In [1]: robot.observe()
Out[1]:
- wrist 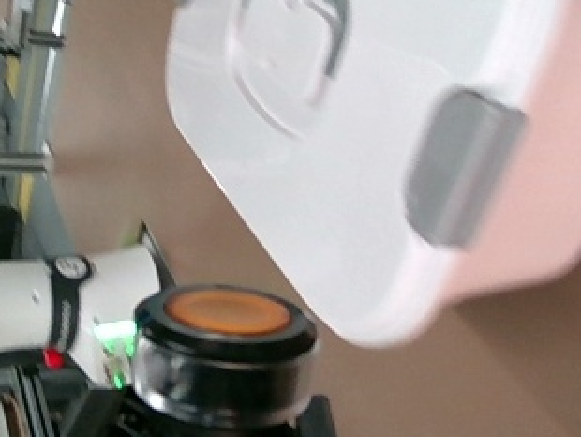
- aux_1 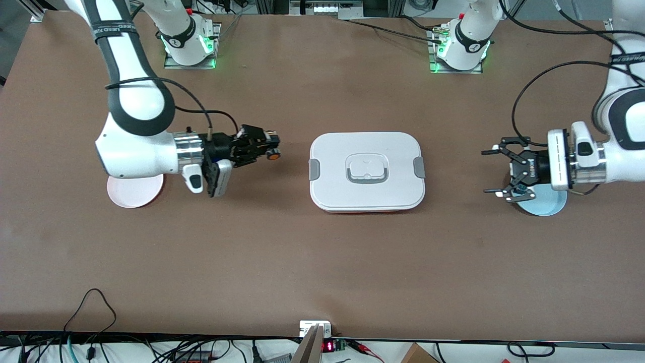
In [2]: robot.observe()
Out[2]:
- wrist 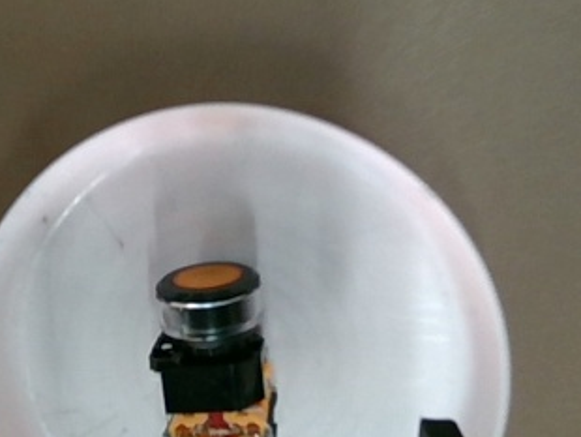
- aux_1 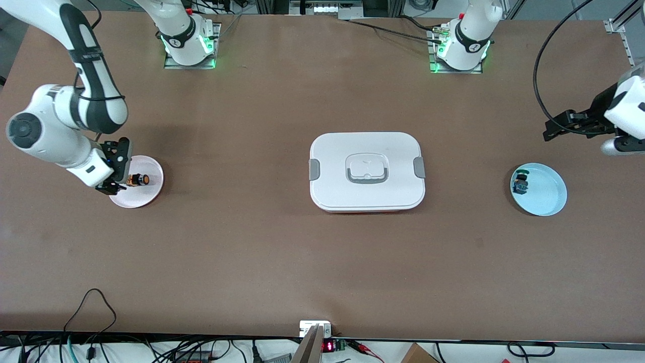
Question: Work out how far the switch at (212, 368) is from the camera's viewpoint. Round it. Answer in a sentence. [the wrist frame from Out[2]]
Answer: Along the camera's viewing axis, the switch at (212, 368) is 9 inches out.

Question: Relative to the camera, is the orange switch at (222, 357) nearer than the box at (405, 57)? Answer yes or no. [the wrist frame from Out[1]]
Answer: yes

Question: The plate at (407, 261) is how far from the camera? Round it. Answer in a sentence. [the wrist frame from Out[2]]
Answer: The camera depth at the plate at (407, 261) is 10 inches.

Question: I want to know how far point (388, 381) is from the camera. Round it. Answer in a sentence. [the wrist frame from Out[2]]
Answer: Point (388, 381) appears at a camera distance of 10 inches.

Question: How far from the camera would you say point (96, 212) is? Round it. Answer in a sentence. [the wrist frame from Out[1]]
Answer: From where the picture was taken, point (96, 212) is about 48 inches away.

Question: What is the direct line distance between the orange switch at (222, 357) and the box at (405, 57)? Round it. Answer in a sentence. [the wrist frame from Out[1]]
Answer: In the real scene, the orange switch at (222, 357) and the box at (405, 57) are separated by 9 inches, point to point.

